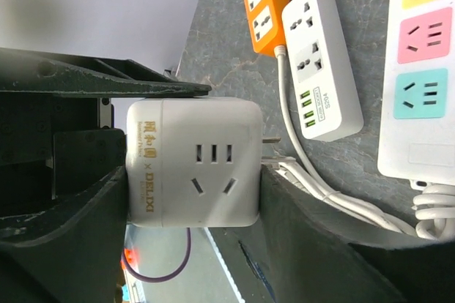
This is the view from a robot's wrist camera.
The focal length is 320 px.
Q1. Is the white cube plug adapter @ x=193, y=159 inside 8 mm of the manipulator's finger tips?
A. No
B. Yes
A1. A.

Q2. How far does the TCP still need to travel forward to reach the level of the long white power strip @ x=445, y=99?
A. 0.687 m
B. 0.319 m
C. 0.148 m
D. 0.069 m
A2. D.

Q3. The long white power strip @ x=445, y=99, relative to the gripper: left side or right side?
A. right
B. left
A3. A.

